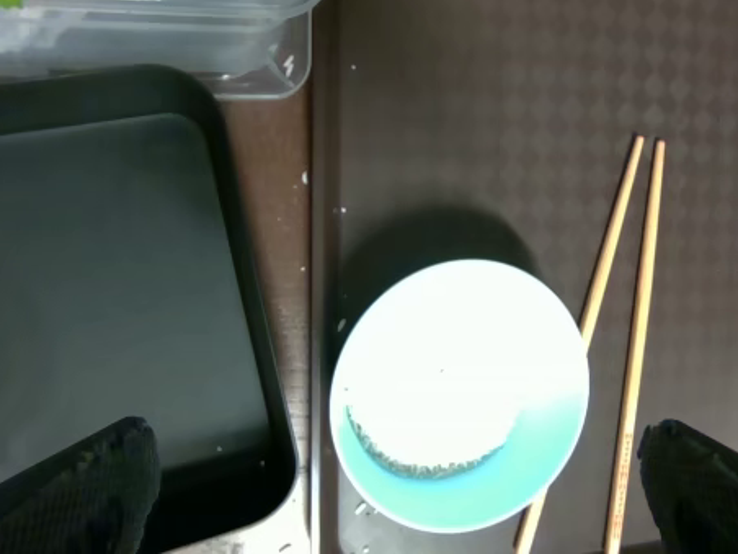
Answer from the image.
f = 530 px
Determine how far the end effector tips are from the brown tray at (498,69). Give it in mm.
It measures 230 mm.
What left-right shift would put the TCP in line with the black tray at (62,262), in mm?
About 144 mm left, I think.
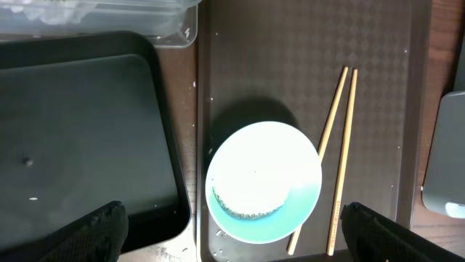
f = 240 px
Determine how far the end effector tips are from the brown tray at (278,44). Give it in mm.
It measures 224 mm.
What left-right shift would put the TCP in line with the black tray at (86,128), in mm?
About 141 mm left, I think.
